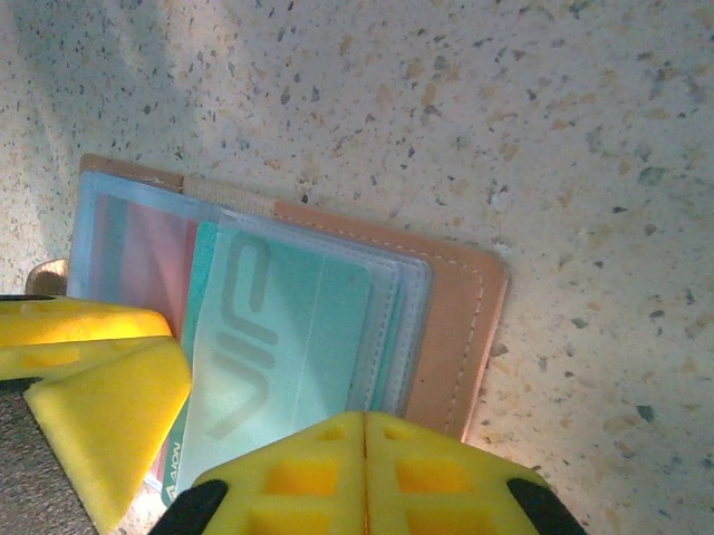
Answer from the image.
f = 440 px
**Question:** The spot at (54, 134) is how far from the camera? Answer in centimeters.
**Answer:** 18.3 centimeters.

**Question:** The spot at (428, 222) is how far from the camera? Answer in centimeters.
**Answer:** 9.3 centimeters.

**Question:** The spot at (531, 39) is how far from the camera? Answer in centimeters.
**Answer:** 8.1 centimeters.

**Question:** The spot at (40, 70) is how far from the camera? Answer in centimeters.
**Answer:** 18.7 centimeters.

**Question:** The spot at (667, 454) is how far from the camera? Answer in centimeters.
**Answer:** 7.2 centimeters.

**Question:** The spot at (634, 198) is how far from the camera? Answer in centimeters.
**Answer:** 7.3 centimeters.

